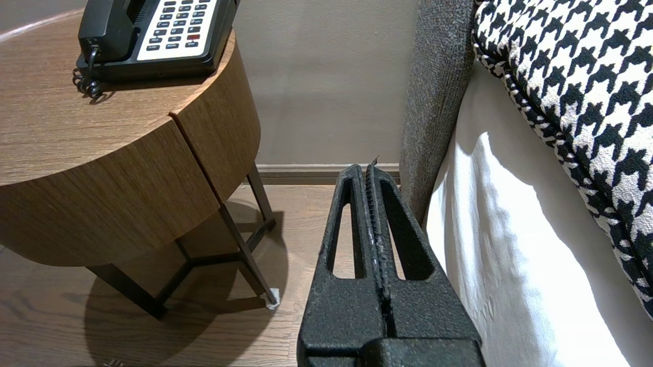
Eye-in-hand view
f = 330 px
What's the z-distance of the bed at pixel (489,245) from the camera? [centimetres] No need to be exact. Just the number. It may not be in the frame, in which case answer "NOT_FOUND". 33
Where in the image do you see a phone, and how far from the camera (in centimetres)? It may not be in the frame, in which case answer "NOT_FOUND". (153,30), 38cm
